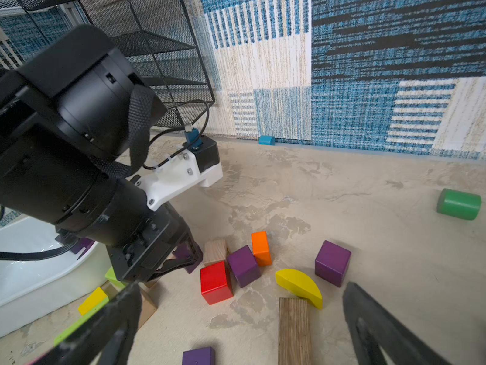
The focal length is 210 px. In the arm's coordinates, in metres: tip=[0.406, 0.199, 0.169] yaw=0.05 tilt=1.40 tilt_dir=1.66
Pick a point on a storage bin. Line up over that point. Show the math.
Storage bin: pixel (18, 303)
Where the gripper would land: below the picture
Error right in the picture ≈ -0.299 m
Error up in the picture ≈ 0.067 m
Picture right, in the arm's axes = (cos(yaw), sin(yaw)) = (cos(0.05), sin(0.05)) = (0.999, 0.050)
Picture up, in the arm's axes = (-sin(yaw), cos(yaw)) = (-0.050, 0.999)
Move = error right × picture right + error up × picture up = -0.299 × (0.999, 0.050) + 0.067 × (-0.050, 0.999) = (-0.302, 0.052) m
Target = tip + move = (0.406, 0.199) + (-0.302, 0.052) = (0.104, 0.251) m
Distance to move = √((-0.302)² + 0.052²) = 0.306 m
Lined up to begin with (within 0.02 m)? 0.306 ≥ 0.02, so no
